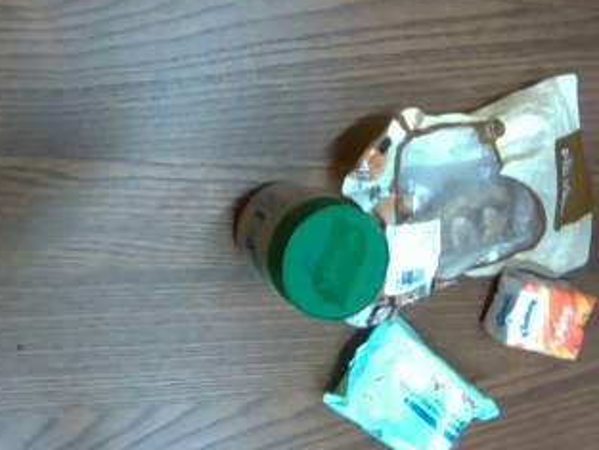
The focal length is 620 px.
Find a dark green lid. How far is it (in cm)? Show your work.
Location: (332, 247)
Edge pixels: (276, 232), (381, 284)
Apparent size = √((381 - 276)² + (284 - 232)²) = 117 px
Actual size ≈ 6.6 cm
Depth = focal length · actual size / apparent size = 620 · 6.6 / 117 = 35.0 cm
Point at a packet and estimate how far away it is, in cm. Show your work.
Location: (412, 403)
Edge pixels: (376, 438), (443, 364)
Apparent size = √((443 - 376)² + (438 - 364)²) = 100 px
Actual size ≈ 7.0 cm
Depth = focal length · actual size / apparent size = 620 · 7.0 / 100 = 43.4 cm
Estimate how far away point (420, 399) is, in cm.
43.8
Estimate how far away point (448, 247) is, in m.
0.426
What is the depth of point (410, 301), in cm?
42.8
